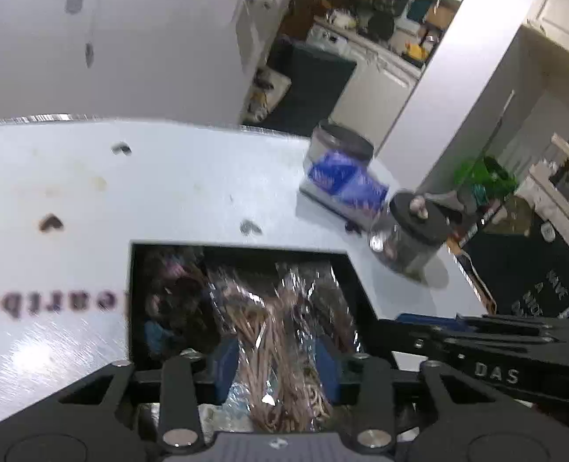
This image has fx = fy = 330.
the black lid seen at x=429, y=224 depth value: 16.4 in
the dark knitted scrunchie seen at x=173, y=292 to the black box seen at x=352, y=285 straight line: 6.4 in
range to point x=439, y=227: 16.6 in
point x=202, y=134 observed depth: 20.8 in
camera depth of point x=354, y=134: 23.8 in
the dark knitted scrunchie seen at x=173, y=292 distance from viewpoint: 8.7 in
